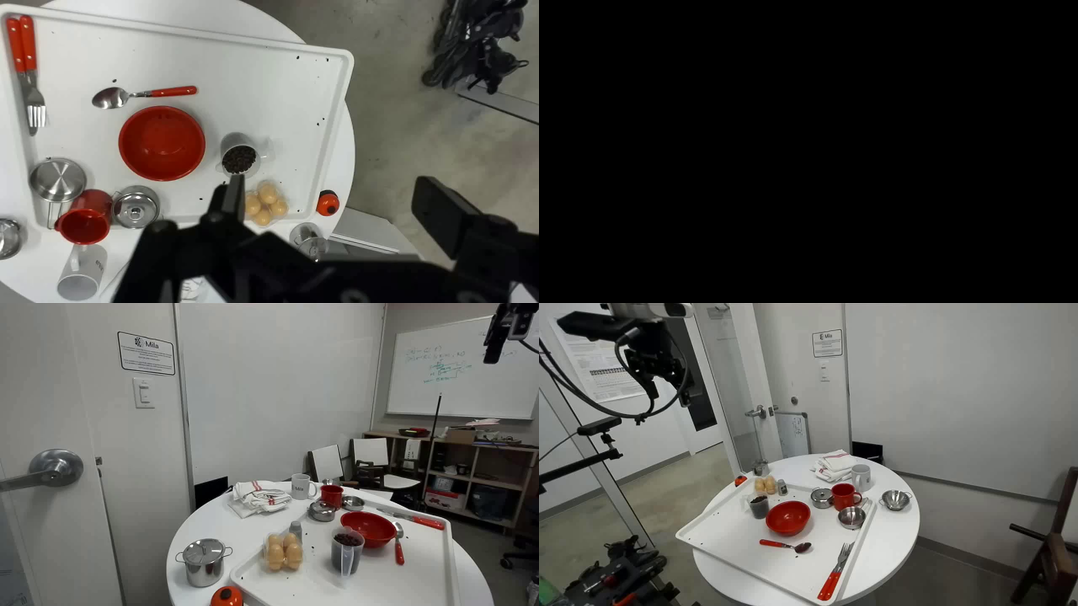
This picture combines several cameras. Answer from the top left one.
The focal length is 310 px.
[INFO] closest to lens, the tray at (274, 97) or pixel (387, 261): Pixel (387, 261).
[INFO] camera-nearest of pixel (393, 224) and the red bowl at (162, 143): The red bowl at (162, 143).
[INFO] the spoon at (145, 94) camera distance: 60.5 cm.
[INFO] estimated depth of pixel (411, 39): 151.5 cm.
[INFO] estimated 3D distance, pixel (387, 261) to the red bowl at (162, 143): 61.3 cm.
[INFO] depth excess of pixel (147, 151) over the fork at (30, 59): 11.4 cm.
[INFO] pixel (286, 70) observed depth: 66.0 cm.
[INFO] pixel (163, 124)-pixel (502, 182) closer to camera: Pixel (163, 124).
